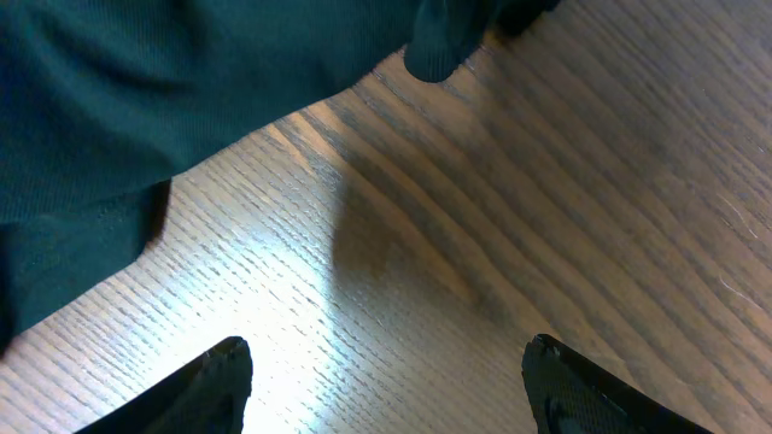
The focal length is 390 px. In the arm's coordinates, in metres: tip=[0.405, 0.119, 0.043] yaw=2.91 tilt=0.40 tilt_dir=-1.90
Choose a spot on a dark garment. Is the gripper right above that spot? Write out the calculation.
Dark garment: pixel (142, 80)
Where the gripper would land: (380, 299)
Gap right in the picture ≈ -0.074 m
Gap up in the picture ≈ 0.073 m
Picture right, in the arm's axes = (cos(yaw), sin(yaw)) = (cos(2.91), sin(2.91)) = (-0.973, 0.230)
Picture up, in the arm's axes = (-sin(yaw), cos(yaw)) = (-0.230, -0.973)
Move = gap right × picture right + gap up × picture up = -0.074 × (-0.973, 0.230) + 0.073 × (-0.230, -0.973) = (0.055, -0.088) m
Goal = tip + move = (0.405, 0.119) + (0.055, -0.088) = (0.460, 0.031) m
Length of the move = √(0.055² + (-0.088)²) = 0.104 m
Lined up (within 0.02 m)? 0.104 ≥ 0.02, so no
